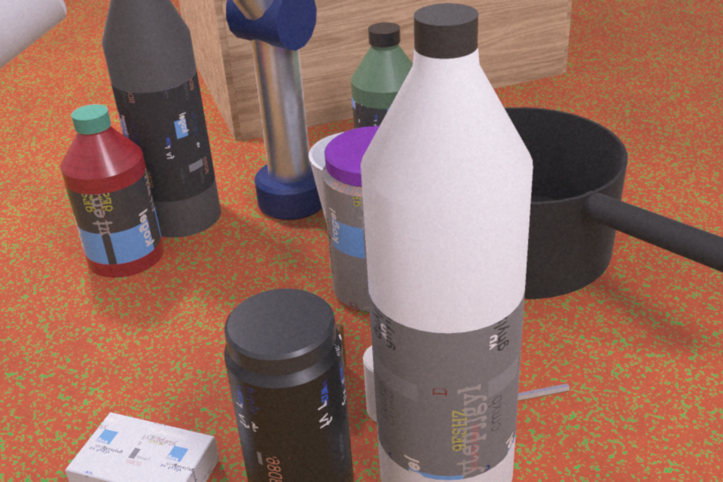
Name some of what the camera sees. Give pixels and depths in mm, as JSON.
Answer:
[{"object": "bottle", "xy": [110, 196], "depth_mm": 731}]

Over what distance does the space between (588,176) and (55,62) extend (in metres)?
0.784

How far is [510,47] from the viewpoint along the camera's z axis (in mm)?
1039

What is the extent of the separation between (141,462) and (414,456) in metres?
0.183

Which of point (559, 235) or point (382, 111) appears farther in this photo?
point (382, 111)

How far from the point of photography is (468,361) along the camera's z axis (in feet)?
1.525

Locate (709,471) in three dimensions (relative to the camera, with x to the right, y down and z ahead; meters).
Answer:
(0.226, 0.150, 0.562)

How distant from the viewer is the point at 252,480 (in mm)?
535

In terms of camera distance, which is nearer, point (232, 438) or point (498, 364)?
point (498, 364)

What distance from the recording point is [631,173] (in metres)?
0.877

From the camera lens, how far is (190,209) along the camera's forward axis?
813mm

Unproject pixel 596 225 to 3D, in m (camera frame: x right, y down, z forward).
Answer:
(0.188, -0.012, 0.695)

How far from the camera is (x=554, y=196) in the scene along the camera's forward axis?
83.6 centimetres

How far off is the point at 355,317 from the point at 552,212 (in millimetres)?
180

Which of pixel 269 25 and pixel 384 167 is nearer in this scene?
pixel 384 167

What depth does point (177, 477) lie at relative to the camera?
0.552 metres

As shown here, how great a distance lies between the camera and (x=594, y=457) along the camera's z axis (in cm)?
57.7

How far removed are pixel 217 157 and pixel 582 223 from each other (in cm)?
43.6
